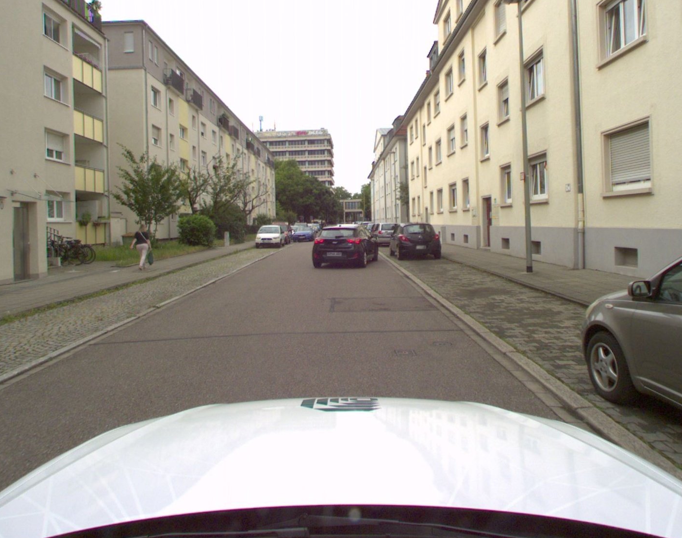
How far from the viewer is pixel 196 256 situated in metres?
22.6

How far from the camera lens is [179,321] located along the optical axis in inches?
310

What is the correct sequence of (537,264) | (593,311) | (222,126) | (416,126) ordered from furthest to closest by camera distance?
(222,126)
(416,126)
(537,264)
(593,311)

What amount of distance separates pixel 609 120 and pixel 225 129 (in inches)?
1821

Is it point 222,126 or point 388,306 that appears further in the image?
point 222,126

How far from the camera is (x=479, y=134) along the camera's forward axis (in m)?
20.4

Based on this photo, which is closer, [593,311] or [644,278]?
[644,278]

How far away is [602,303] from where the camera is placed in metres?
4.13

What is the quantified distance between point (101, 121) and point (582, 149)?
2398 centimetres

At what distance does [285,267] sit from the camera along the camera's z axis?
1651 cm

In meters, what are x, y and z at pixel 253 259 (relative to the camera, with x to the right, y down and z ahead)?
(-3.99, -0.47, 21.24)

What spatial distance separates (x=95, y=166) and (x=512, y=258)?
22.2 meters

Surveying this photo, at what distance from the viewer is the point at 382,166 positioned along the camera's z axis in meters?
66.5

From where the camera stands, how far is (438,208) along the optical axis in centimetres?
3045

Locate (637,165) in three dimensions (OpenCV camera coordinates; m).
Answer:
(6.41, -2.24, 10.13)

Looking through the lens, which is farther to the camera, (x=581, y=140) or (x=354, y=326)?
(x=581, y=140)

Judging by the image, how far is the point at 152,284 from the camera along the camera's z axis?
13.3 metres

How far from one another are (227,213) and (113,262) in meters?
24.5

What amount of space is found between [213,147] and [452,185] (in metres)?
30.4

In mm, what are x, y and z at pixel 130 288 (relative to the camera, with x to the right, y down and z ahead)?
(-5580, 479, 12443)

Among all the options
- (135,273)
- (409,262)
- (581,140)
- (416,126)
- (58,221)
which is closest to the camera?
(581,140)

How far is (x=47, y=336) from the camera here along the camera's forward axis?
7.13 metres

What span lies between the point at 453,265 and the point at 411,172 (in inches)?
1052
